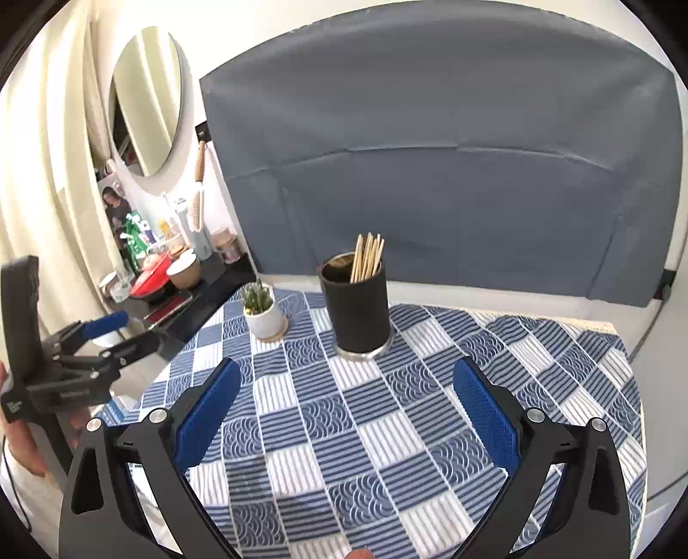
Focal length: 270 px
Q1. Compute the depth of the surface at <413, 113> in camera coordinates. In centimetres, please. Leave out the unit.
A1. 38.2

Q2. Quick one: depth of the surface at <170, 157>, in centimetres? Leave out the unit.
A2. 64.6

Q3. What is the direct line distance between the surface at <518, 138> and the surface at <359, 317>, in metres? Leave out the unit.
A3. 0.421

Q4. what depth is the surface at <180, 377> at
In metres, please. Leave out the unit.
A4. 0.480

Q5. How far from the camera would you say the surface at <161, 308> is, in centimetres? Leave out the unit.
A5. 60.1

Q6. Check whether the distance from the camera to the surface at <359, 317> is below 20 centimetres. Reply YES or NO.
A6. NO

